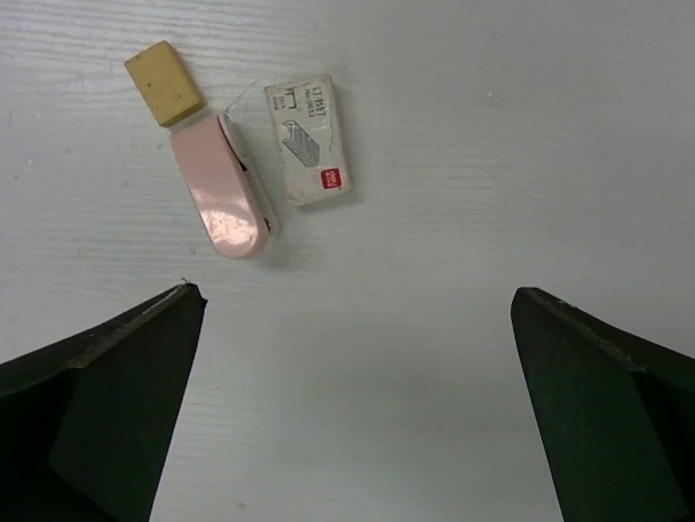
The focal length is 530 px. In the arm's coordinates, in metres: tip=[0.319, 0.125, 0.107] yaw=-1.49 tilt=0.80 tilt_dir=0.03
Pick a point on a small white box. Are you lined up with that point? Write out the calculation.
Small white box: at (302, 109)
Spot straight below the gripper: (348, 254)
Error right in the picture ≈ -0.020 m
Error up in the picture ≈ 0.068 m
Picture right, in the arm's axes = (cos(yaw), sin(yaw)) = (cos(-1.49), sin(-1.49)) = (0.081, -0.997)
Picture up, in the arm's axes = (-sin(yaw), cos(yaw)) = (0.997, 0.081)
Move = error right × picture right + error up × picture up = -0.020 × (0.081, -0.997) + 0.068 × (0.997, 0.081) = (0.066, 0.025) m
New position = tip + move = (0.319, 0.125) + (0.066, 0.025) = (0.385, 0.150) m
Length of the move = √(0.066² + 0.025²) = 0.071 m
Lined up (within 0.02 m)? 0.071 ≥ 0.02, so no
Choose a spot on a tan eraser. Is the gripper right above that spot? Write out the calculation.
Tan eraser: at (158, 71)
Spot straight below the gripper: (348, 254)
Error right in the picture ≈ -0.083 m
Error up in the picture ≈ 0.085 m
Picture right, in the arm's axes = (cos(yaw), sin(yaw)) = (cos(-1.49), sin(-1.49)) = (0.081, -0.997)
Picture up, in the arm's axes = (-sin(yaw), cos(yaw)) = (0.997, 0.081)
Move = error right × picture right + error up × picture up = -0.083 × (0.081, -0.997) + 0.085 × (0.997, 0.081) = (0.078, 0.090) m
New position = tip + move = (0.319, 0.125) + (0.078, 0.090) = (0.397, 0.215) m
Length of the move = √(0.078² + 0.090²) = 0.119 m
Lined up (within 0.02 m)? 0.119 ≥ 0.02, so no
